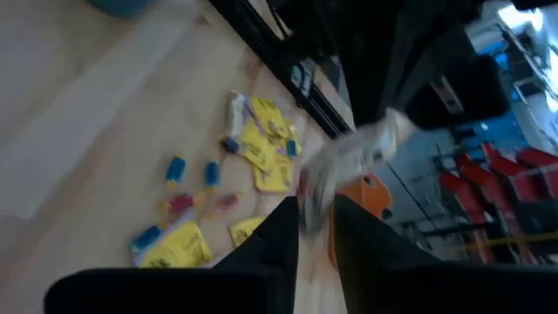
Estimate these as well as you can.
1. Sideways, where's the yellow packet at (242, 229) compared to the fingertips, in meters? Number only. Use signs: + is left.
0.062
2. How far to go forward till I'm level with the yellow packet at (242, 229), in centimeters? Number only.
22.0
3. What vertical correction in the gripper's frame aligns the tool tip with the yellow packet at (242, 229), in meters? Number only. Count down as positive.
0.163
